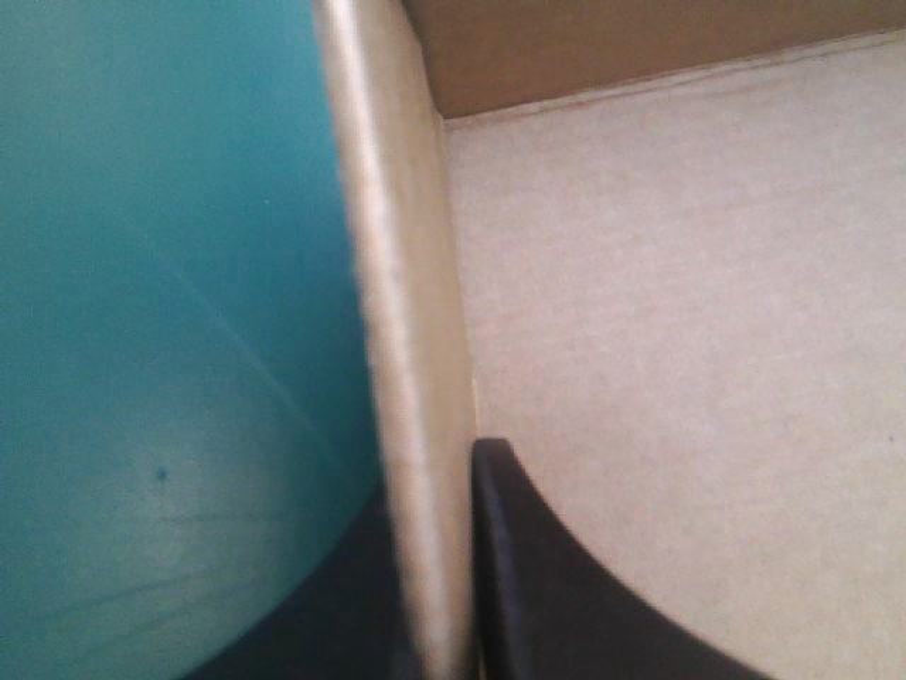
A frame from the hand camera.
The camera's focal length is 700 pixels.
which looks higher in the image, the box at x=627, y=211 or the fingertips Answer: the box at x=627, y=211
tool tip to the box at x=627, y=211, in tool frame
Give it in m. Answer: 0.038 meters to the right, 0.037 meters up and 0.047 meters forward
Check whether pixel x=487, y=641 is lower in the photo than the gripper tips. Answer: yes
